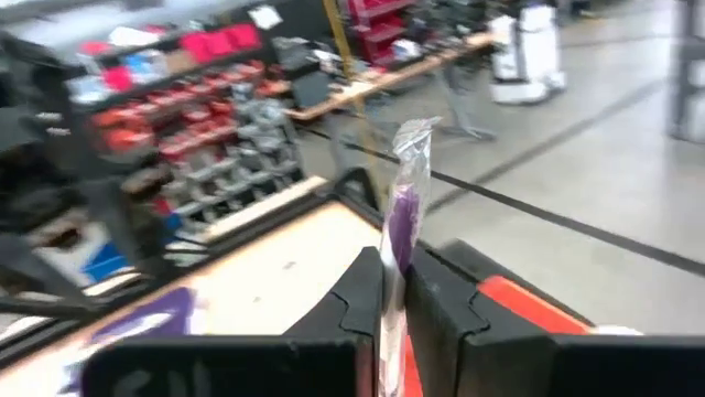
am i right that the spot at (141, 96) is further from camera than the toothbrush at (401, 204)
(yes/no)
yes
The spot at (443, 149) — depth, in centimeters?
Its depth is about 311 cm.
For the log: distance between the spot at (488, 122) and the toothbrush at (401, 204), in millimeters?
Estimated: 3562 mm.
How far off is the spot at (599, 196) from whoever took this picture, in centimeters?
Roughly 188 cm from the viewpoint.
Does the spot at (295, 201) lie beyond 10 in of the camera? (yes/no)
yes
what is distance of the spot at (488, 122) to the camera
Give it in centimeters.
335 cm, roughly.
